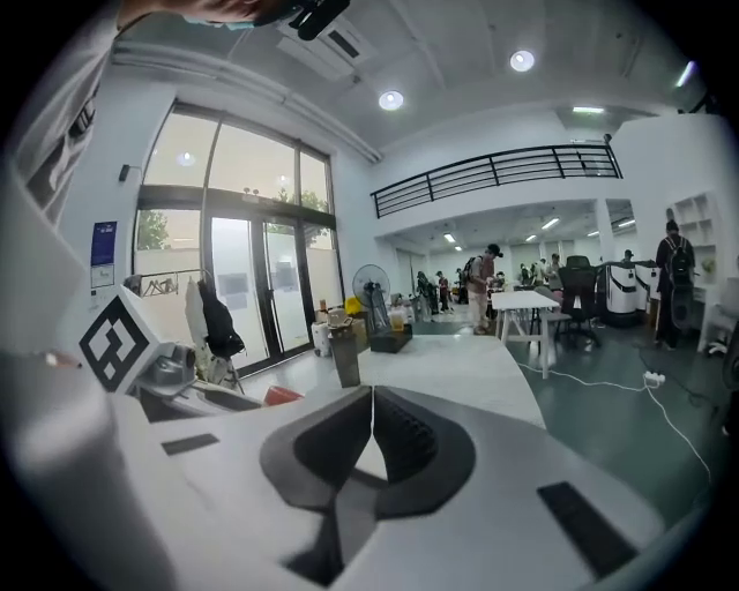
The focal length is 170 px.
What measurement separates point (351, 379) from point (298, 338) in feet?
9.526

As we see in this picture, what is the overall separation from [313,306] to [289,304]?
526 millimetres

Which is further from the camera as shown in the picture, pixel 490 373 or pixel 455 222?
pixel 455 222

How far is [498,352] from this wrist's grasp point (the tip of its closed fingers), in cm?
75.5

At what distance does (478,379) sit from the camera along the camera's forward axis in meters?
0.481

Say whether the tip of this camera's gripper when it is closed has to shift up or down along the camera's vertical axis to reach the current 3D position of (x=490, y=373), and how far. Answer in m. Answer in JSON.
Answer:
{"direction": "down", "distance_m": 0.189}

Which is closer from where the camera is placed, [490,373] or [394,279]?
[490,373]

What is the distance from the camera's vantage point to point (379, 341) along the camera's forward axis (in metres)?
0.831

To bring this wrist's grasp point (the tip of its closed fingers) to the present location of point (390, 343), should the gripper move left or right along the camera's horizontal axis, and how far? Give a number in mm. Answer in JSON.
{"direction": "right", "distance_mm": 89}

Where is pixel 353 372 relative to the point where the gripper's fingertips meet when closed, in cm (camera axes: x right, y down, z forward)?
(-5.5, 17.9, 43.4)

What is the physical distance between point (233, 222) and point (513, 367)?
3457mm

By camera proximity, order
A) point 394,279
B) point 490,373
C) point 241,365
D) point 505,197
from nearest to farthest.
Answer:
point 490,373, point 241,365, point 505,197, point 394,279

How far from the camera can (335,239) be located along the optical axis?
3976 mm

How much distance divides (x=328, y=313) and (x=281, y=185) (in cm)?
269.2

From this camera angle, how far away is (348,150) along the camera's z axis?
3.929 m

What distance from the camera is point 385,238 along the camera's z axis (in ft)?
17.322

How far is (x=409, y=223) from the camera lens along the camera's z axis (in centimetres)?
414.5

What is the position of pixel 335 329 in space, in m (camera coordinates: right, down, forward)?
(-0.116, 0.089, 0.527)

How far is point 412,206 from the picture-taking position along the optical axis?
4.030 meters

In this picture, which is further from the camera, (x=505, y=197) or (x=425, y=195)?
(x=425, y=195)

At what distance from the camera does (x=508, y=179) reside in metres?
2.796

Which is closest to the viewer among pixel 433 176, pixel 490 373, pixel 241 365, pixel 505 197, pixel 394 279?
pixel 490 373

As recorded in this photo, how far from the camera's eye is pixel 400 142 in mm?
3978

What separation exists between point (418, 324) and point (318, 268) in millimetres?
3006

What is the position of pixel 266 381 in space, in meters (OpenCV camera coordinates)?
(-1.487, 1.123, 2.082)

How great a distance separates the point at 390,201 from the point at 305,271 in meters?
3.103

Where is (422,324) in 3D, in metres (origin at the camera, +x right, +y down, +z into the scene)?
(1.348, 0.670, 4.702)
